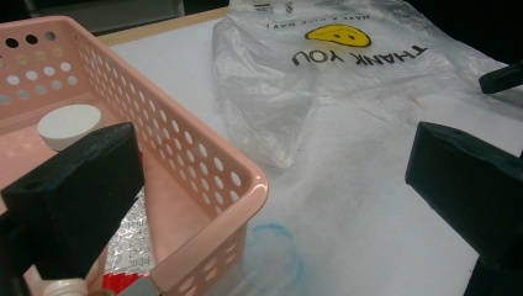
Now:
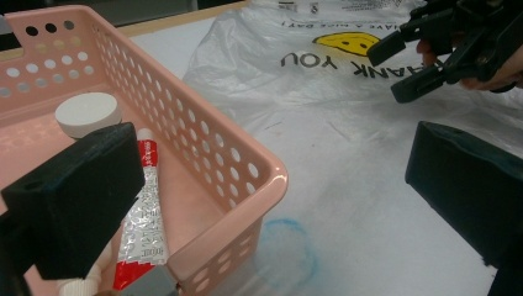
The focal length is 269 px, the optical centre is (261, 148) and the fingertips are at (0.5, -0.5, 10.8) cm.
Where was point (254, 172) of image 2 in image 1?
[237, 180]
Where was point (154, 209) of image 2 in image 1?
[141, 219]
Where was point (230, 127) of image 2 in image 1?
[211, 137]
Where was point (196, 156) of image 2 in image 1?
[182, 165]
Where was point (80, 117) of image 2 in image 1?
[63, 130]
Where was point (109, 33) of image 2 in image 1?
[90, 44]
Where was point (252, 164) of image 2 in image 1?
[234, 173]
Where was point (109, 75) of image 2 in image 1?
[93, 85]
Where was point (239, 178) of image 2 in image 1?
[223, 186]
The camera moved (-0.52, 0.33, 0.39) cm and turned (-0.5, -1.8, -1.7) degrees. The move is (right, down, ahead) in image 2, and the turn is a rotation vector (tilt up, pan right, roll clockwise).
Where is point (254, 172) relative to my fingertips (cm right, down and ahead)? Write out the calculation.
Same point in image 1: (237, 180)
Lens distortion: small
Corrected for the turn = (237, 180) rotated by (0.5, 1.8, 1.7) degrees = (245, 177)
Parallax in x = 245 - 254 = -9 px, too small to triangulate
Depth ~ 14.3 cm
Right of the camera = (x - centre x) * depth / focal length = (254 - 261) * 14.3 / 269 = -0.4 cm
Down from the camera = (y - centre y) * depth / focal length = (172 - 148) * 14.3 / 269 = 1.3 cm
From the fingertips = (right, down, depth) - fingertips = (-0.4, 1.3, 14.3) - (0.5, -0.5, 10.8) = (-0.9, 1.8, 3.5) cm
Between the fingers? no
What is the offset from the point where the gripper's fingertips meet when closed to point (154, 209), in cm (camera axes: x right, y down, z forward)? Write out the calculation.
Same point in image 1: (141, 219)
Lens distortion: small
Corrected for the turn = (141, 219) rotated by (0.5, 1.8, 1.7) degrees = (149, 212)
Parallax in x = 149 - 154 = -5 px, too small to triangulate
Depth ~ 18.3 cm
Right of the camera = (x - centre x) * depth / focal length = (154 - 261) * 18.3 / 269 = -7.3 cm
Down from the camera = (y - centre y) * depth / focal length = (209 - 148) * 18.3 / 269 = 4.1 cm
From the fingertips = (right, down, depth) - fingertips = (-7.3, 4.1, 18.3) - (0.5, -0.5, 10.8) = (-7.8, 4.6, 7.5) cm
Between the fingers? no
